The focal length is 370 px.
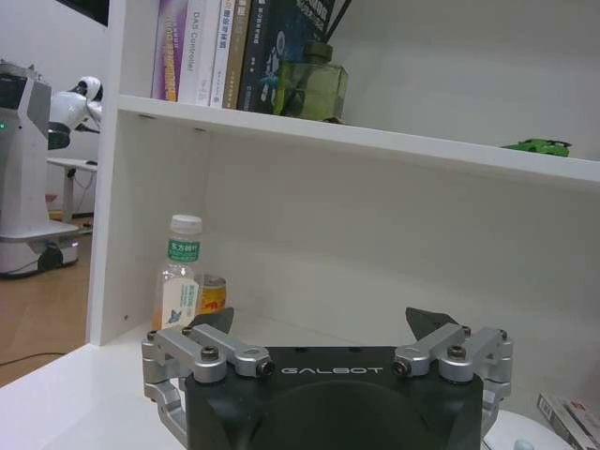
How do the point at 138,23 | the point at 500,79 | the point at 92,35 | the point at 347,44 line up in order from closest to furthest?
the point at 138,23 < the point at 500,79 < the point at 347,44 < the point at 92,35

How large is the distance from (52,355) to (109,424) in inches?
66.24

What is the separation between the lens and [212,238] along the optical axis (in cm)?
72.0

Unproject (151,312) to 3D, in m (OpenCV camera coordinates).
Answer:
(-0.255, 0.143, 0.623)

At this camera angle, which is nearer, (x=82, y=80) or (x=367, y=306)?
(x=367, y=306)

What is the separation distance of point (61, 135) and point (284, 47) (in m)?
2.701

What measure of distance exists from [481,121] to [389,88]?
0.153 m

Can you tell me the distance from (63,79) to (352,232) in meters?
4.241

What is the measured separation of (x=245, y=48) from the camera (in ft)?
1.522

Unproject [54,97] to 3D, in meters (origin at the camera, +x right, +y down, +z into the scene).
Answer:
(-1.769, -0.935, 2.620)

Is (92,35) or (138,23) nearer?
(138,23)

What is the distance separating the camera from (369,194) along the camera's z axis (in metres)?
0.628

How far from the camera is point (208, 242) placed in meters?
0.722

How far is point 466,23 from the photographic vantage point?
1.837 feet

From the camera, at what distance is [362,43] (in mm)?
604

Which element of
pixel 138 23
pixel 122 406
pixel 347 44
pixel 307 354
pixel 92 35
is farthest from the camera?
pixel 92 35

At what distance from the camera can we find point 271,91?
50.6 centimetres

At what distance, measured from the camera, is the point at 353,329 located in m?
0.664

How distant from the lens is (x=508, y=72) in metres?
0.553

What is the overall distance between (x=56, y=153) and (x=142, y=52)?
385.1cm

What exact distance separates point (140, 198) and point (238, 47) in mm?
254

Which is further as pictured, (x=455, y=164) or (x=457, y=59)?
(x=457, y=59)

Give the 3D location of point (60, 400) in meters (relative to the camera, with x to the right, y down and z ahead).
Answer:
(-0.268, 0.192, 0.406)
